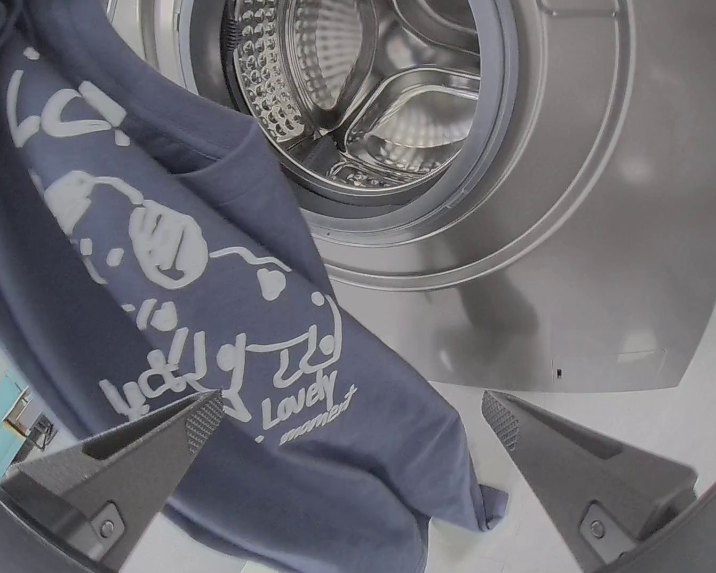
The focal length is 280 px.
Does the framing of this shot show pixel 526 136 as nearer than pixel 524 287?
Yes

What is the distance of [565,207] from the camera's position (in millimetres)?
162

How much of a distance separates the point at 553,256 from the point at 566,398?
25.1 cm

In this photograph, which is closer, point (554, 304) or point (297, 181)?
point (554, 304)

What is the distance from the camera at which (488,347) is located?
1.017 feet

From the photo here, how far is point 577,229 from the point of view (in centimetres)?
16.7

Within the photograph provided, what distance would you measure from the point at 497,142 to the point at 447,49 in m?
0.30

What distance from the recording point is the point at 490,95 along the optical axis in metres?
0.14

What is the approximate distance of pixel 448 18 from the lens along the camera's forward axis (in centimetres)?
27.8

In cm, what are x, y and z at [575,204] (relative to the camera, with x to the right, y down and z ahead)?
(15.0, -5.2, 15.5)

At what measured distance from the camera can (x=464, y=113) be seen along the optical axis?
1.270 ft

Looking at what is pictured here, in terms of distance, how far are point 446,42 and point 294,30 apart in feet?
1.00

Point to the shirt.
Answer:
(185, 272)

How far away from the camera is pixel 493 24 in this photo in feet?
0.34

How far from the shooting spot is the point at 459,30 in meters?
0.28

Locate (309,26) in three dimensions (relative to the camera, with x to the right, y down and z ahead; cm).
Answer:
(-8.8, -48.0, 37.6)

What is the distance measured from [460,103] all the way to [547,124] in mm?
319

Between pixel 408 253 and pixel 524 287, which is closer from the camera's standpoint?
pixel 524 287
